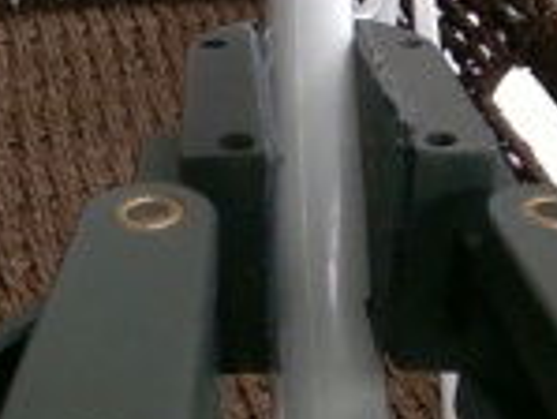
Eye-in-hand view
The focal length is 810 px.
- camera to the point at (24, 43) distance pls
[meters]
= 0.333
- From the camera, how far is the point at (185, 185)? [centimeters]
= 8.7
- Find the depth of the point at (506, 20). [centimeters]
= 31.0
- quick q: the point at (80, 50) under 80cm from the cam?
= yes
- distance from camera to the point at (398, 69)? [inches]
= 4.0
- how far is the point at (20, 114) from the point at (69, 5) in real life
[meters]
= 0.069
